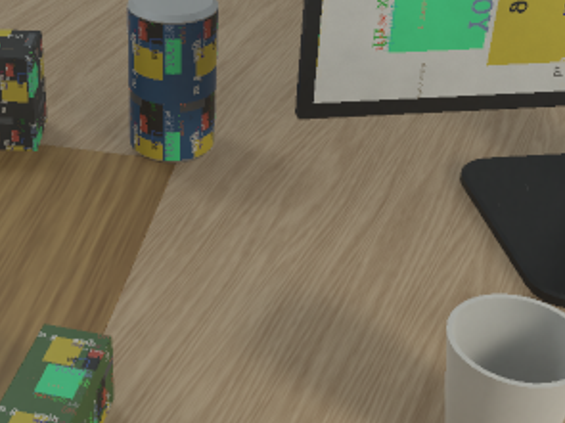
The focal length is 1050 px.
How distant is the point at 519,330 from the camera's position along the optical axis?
564mm

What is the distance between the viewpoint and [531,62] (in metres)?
0.666

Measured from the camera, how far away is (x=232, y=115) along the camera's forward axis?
2.831 ft

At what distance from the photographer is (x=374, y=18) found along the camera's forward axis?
62.7cm

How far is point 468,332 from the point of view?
558mm

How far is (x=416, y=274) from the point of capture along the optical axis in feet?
2.297

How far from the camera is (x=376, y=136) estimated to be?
2.780 feet

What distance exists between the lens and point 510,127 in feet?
2.864

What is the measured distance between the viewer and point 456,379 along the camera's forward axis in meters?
0.528
